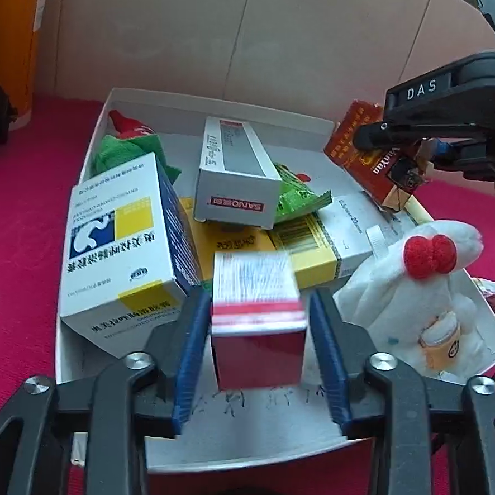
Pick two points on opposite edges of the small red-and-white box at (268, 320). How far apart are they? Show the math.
Actual size ≈ 3.0 cm
Edge pixels: (211, 322), (307, 319)
Size in pixels = √((307 - 211)² + (322 - 319)²) = 96 px
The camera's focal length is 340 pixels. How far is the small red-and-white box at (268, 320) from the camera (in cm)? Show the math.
Depth = focal length × actual size / size in pixels = 340 × 3.0 / 96 = 10.6 cm
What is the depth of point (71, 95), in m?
0.336
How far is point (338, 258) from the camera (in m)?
0.202
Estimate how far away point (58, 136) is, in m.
0.276
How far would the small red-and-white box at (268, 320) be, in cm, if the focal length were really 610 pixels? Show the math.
Depth = focal length × actual size / size in pixels = 610 × 3.0 / 96 = 19.1 cm
